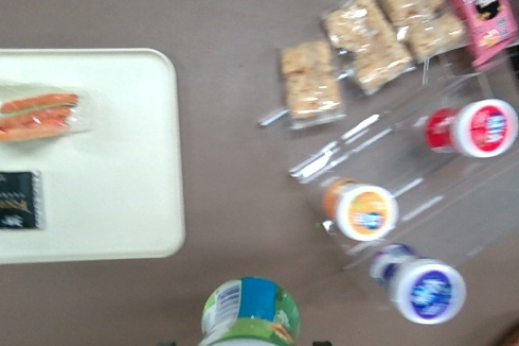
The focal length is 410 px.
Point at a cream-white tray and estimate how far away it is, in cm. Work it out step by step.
Location: (111, 176)
Endpoints: (57, 50), (57, 260)
Apparent span = 260 - 50 = 210 px
Actual span ≈ 27.0 cm
Distance = focal length × actual span / apparent span = 410 × 27.0 / 210 = 52.7 cm
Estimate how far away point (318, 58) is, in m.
0.498
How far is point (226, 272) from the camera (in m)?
0.570
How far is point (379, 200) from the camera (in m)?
0.393
